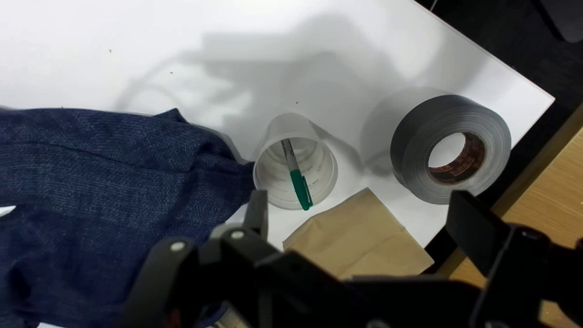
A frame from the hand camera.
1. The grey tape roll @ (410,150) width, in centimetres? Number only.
16.1
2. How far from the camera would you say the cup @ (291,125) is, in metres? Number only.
0.380
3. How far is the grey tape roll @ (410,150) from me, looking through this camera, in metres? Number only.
0.431
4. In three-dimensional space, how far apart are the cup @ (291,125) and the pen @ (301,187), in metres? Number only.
0.072
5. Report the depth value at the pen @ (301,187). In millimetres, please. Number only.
388
